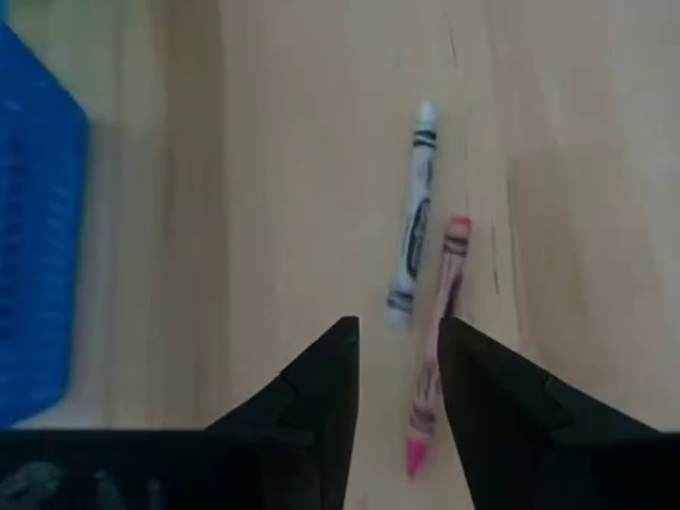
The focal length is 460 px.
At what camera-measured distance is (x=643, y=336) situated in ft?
0.492

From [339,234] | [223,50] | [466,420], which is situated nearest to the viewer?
[466,420]

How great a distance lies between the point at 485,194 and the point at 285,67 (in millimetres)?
99

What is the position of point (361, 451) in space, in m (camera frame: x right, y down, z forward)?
(0.008, 0.070, 0.161)

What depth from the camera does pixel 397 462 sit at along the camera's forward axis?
0.158 m

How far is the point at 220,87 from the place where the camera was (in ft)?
0.653

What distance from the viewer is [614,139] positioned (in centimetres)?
16.3

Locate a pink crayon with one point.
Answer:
[435,347]

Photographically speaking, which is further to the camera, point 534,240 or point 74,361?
point 74,361

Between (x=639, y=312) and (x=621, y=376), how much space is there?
23 millimetres

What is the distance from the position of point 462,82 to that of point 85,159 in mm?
162

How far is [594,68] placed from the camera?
169 millimetres

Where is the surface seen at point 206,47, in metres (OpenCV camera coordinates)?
(-0.058, -0.091, 0.204)

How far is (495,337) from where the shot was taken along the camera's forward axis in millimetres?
159

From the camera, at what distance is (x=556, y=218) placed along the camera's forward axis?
162mm

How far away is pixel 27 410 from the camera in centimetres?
16.4

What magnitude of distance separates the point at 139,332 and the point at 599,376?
0.565 feet
